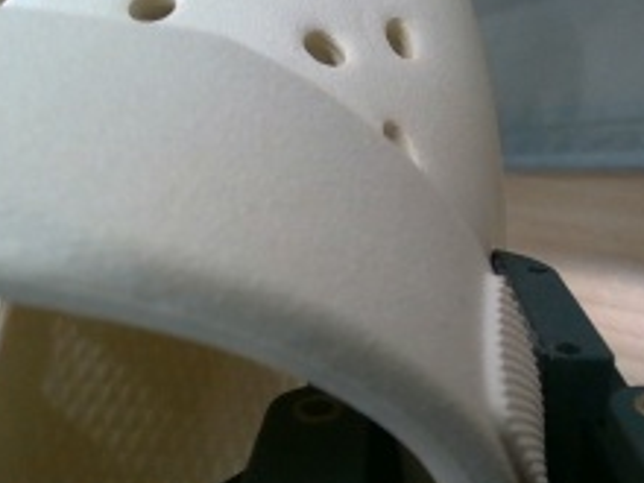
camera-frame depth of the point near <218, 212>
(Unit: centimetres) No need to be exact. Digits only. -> 6
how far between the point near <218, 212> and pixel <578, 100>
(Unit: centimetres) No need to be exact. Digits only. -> 34
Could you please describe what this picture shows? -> The picture shows a close-up of a white, clog-like shoe with small holes in its upper, with dark gripper fingers at its edge and a light wood-look surface behind it.
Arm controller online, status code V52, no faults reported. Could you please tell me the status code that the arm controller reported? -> Status code V52.
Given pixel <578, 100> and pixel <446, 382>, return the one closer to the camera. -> pixel <446, 382>
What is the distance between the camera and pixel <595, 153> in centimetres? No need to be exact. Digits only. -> 32
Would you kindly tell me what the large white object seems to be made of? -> It seems to be made of molded foam or rubbery plastic.
